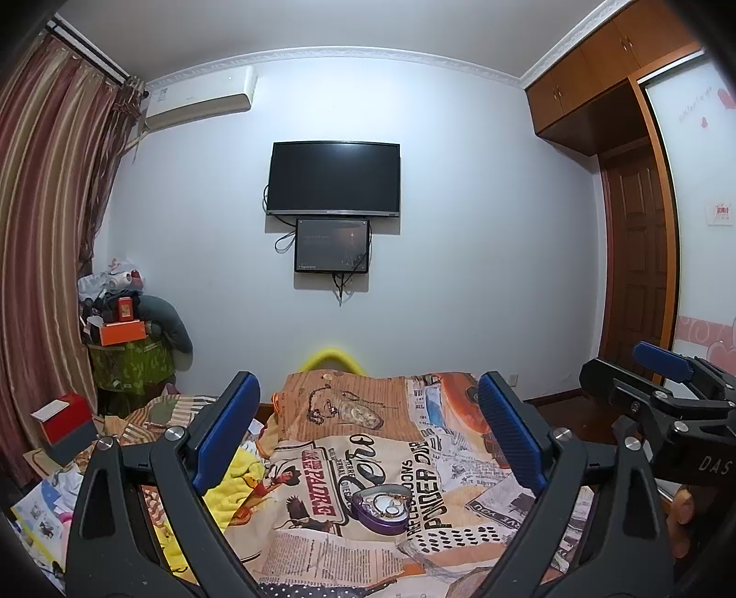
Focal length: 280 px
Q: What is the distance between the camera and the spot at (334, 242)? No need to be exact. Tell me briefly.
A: The depth is 5 feet.
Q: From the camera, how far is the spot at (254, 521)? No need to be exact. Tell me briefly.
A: I'd say 1 foot.
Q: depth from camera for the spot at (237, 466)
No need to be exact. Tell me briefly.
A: Maybe 2 feet.
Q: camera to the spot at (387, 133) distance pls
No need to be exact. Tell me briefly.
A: Around 5 feet.
